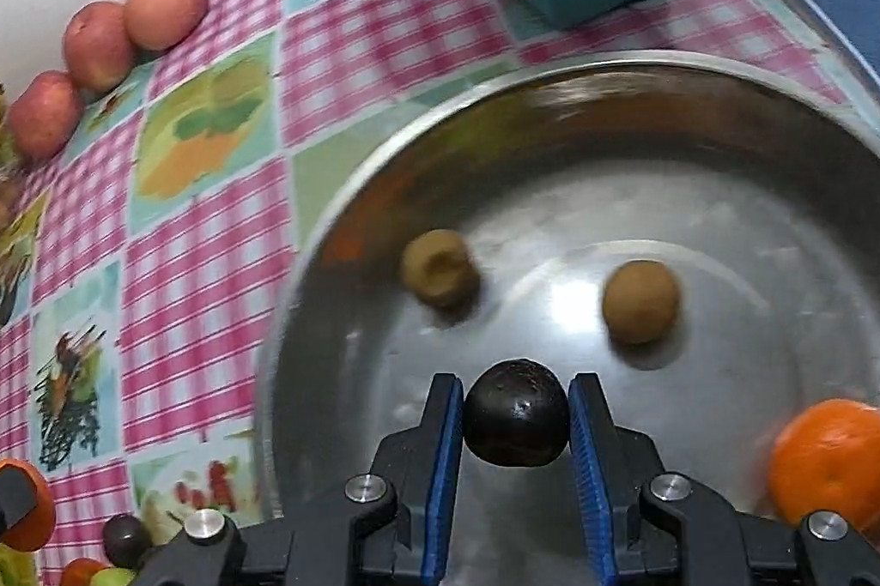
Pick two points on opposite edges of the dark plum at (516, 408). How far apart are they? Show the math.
Physical span ~ 2.6 cm
Endpoints: (516, 359), (516, 468)
Span in the image = 468 - 359 = 109 px
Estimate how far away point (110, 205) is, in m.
0.262
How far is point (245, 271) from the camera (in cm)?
21.2
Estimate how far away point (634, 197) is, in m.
0.183
